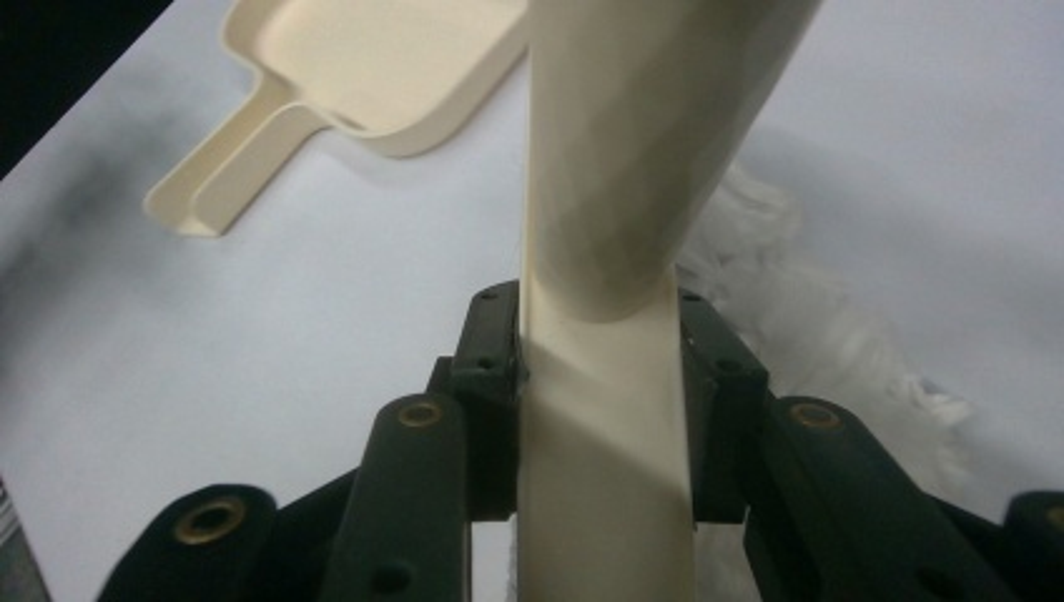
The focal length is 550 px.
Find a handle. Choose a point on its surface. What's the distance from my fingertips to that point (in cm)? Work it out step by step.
Where the fingertips would meet: pixel (574, 332), depth ≈ 11.2 cm
Handle: pixel (204, 194), depth ≈ 23.6 cm
Forward = object depth − fingertip depth = 23.6 − 11.2 = 12.4 cm
Right of the fingertips ≈ -15.1 cm
Down from the fingertips ≈ -5.3 cm
Total distance = √(forward² + right² + down²) = √(12.4² + (-15.1)² + (-5.3)²) = 20.2 cm
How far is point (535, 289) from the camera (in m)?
0.093
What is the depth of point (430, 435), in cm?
6.9
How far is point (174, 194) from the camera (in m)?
0.245
